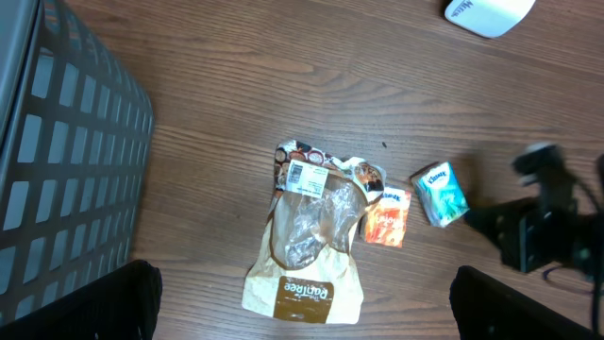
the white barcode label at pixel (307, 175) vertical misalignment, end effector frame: 9.9 cm down
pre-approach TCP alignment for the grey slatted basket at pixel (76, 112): 15.4 cm left, 1.7 cm up
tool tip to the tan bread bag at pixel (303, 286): 29.8 cm
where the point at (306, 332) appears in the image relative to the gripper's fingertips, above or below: below
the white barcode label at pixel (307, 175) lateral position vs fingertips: 0.4 cm right
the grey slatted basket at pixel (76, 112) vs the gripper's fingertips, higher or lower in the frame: higher
